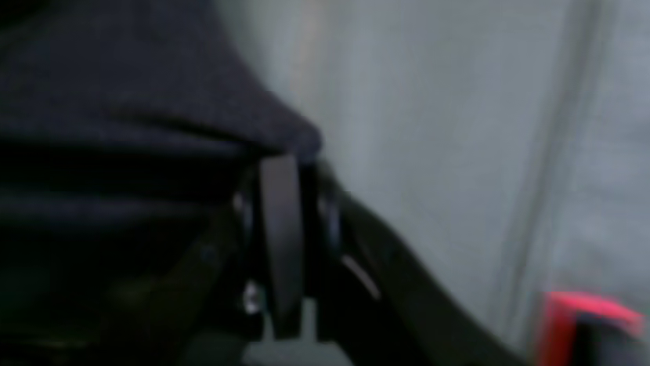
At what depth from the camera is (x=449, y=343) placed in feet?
0.20

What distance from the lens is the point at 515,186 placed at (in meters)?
0.20

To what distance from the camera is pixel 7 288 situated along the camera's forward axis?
18.7 centimetres

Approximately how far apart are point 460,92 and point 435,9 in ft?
0.14

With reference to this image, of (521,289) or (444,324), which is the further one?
(521,289)

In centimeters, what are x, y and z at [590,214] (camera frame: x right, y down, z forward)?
(11.3, 1.4, 18.8)

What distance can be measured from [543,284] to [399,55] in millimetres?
123

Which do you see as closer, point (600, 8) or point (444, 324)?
point (444, 324)

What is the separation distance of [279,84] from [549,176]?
131mm

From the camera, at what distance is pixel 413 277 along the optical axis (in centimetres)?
7.5

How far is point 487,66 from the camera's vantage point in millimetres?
207

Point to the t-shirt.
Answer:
(34, 96)

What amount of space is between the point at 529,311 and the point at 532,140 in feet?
0.24

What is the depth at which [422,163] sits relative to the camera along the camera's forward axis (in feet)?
0.67

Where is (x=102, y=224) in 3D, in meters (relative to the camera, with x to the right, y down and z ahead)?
(-0.100, 0.019, 0.185)

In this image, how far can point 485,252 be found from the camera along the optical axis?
0.630 feet

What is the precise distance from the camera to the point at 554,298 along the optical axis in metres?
0.18
